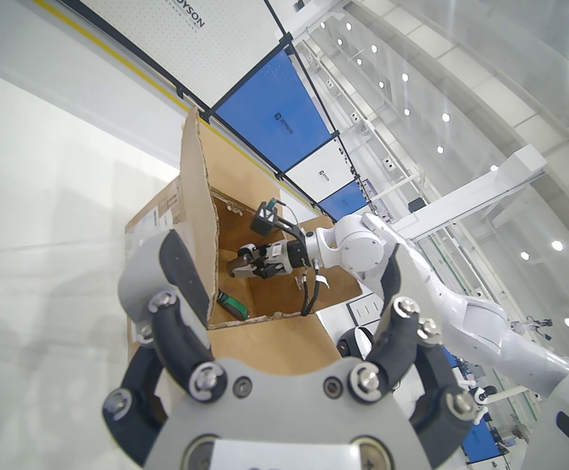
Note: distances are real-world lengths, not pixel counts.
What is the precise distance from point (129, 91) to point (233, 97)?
3.189 feet

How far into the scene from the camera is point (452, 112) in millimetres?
4651

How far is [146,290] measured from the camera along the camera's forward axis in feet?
0.273

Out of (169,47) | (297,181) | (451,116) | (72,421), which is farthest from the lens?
(451,116)

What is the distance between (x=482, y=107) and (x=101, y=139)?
20.771ft

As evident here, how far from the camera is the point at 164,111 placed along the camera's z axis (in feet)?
5.762

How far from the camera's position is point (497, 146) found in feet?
14.226

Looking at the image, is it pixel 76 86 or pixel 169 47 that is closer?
pixel 76 86

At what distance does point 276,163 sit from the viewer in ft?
10.313

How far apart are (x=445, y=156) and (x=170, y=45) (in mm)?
6460

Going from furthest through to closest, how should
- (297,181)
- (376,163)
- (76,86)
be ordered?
1. (376,163)
2. (297,181)
3. (76,86)

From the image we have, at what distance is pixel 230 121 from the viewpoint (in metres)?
2.390

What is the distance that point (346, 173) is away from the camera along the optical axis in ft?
12.478

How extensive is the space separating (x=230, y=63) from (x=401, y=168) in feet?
18.547

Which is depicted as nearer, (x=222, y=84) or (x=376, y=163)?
(x=222, y=84)

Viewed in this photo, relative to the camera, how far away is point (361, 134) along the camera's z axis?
612.7 centimetres

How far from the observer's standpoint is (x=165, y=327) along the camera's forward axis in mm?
74

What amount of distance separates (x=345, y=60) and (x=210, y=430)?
8.247m

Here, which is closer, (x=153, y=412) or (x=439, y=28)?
(x=153, y=412)

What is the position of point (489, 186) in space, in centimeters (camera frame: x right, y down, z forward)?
(423.5, -100.1, 417.4)

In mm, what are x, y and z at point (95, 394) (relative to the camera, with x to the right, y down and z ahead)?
(-233, 196, 248)

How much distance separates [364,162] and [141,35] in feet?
19.009

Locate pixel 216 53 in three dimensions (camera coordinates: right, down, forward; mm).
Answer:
(-594, -1582, 1818)
